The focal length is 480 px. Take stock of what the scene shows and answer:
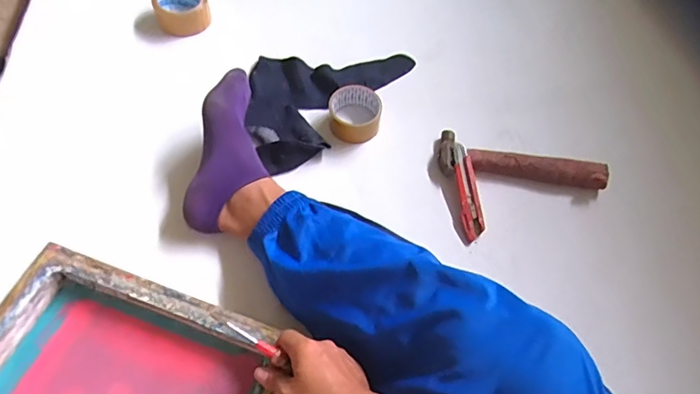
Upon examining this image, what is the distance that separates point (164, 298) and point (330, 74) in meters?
0.448

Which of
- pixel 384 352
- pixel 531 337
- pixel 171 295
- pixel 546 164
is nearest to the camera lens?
pixel 531 337

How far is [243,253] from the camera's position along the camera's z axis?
65.6cm

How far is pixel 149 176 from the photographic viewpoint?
725mm

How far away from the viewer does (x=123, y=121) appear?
2.552ft

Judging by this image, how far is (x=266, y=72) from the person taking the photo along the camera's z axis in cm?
82.1

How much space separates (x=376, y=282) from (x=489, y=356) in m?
0.142

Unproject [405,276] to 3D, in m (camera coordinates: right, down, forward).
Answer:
(0.061, 0.085, 0.520)

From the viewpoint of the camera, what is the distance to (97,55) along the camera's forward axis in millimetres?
820

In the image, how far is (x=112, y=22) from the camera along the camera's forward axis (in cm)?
86.7

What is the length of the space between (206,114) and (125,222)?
193 mm

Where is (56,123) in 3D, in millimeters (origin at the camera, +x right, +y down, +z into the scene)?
(-449, -113, 755)

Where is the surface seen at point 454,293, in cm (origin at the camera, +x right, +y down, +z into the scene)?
(10.8, 10.0, 49.8)

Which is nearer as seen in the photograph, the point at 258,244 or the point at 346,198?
the point at 258,244

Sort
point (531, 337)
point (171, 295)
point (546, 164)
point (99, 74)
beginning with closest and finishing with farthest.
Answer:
point (531, 337)
point (171, 295)
point (546, 164)
point (99, 74)

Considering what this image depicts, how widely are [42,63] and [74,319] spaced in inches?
16.90

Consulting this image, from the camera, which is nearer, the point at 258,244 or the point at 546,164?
the point at 258,244

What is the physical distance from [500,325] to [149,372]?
42.1cm

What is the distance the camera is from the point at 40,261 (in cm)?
61.9

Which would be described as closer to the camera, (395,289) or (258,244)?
(395,289)

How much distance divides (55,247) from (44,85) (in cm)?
29.6

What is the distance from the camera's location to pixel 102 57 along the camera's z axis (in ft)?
2.690

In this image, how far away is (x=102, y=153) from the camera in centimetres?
74.7
